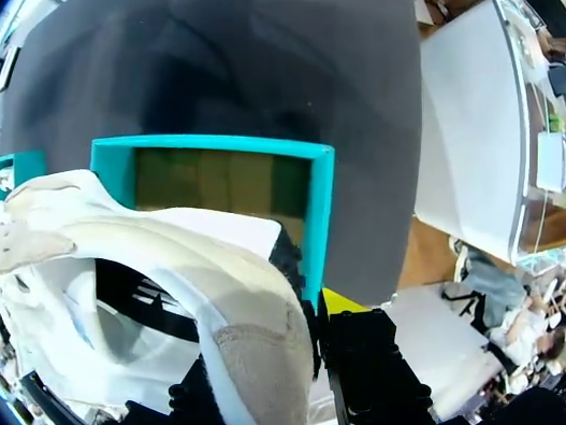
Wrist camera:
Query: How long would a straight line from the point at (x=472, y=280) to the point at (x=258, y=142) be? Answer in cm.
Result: About 134.7 cm.
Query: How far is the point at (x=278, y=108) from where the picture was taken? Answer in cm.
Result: About 38.7 cm.
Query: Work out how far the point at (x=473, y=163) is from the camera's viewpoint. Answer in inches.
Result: About 25.7 in.
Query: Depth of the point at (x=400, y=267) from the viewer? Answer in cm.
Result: About 46.9 cm.
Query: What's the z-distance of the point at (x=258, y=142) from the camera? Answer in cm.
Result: About 27.6 cm.
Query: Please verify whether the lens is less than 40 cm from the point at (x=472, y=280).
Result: No.
